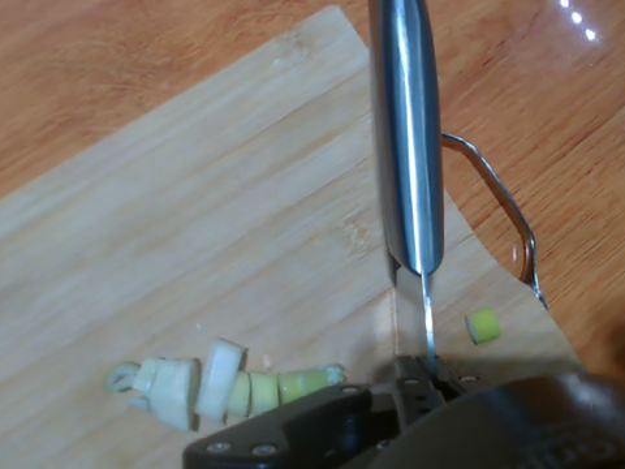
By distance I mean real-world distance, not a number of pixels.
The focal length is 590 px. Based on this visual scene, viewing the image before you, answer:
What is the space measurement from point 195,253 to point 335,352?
79 millimetres

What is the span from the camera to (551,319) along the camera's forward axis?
272 mm

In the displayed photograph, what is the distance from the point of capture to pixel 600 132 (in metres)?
0.30

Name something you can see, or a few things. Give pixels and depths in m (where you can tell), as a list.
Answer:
- knife [406, 143]
- scallions [225, 388]: 0.255 m
- wooden cutting board [90, 248]: 0.272 m

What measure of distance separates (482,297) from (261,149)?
125mm

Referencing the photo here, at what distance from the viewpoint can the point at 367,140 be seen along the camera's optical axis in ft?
0.93

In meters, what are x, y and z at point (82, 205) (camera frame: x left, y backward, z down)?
(0.107, -0.275, -0.014)

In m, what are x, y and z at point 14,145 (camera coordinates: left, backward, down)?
(0.147, -0.294, -0.044)

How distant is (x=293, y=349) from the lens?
26.8 centimetres

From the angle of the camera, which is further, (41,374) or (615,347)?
(615,347)

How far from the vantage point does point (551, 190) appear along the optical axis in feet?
0.97

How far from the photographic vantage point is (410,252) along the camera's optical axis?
0.570 ft

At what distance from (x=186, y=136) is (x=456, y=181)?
0.440 ft

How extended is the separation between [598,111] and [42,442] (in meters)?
0.31

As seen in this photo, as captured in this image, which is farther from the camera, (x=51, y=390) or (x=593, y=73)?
(x=593, y=73)

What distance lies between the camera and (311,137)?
0.28 metres

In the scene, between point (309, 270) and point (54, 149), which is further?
point (54, 149)

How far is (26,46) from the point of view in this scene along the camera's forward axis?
301mm
